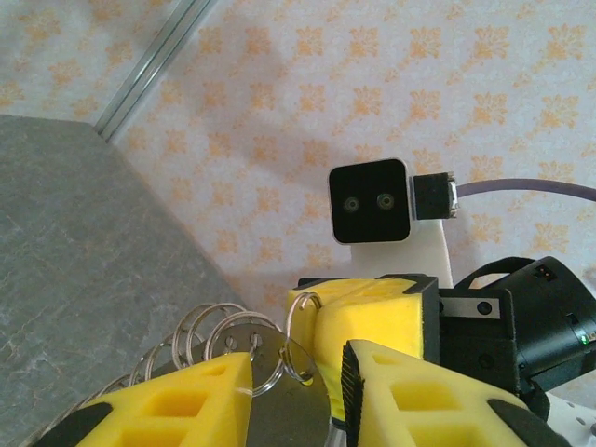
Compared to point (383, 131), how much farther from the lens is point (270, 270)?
Roughly 0.105 metres farther from the camera.
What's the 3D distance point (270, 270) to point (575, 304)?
~0.557 metres
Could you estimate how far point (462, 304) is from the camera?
0.164 metres from the camera.
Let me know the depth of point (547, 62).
The depth is 0.526 metres.
